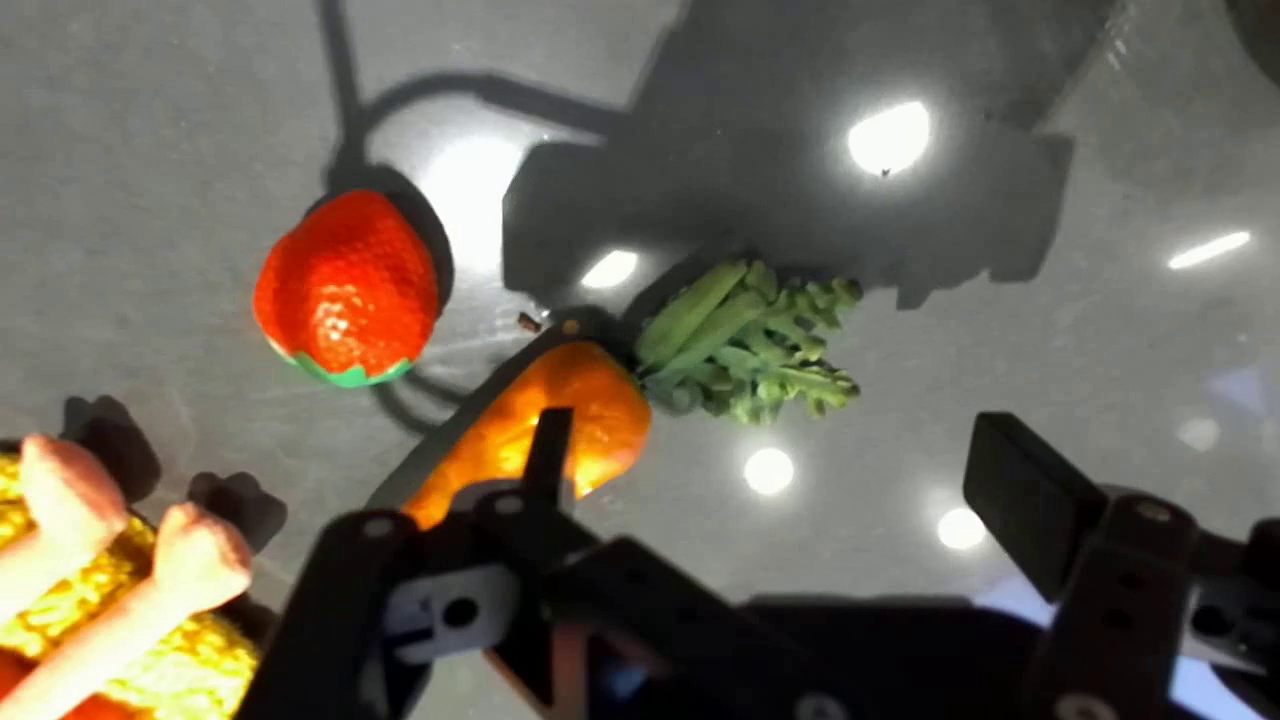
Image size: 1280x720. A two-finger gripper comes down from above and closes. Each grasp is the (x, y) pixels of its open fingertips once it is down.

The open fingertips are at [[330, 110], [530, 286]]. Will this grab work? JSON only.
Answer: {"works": false, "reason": "slips"}

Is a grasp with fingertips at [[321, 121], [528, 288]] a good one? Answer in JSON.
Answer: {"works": false, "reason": "slips"}

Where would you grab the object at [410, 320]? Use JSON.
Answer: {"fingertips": [[261, 195], [463, 356]]}

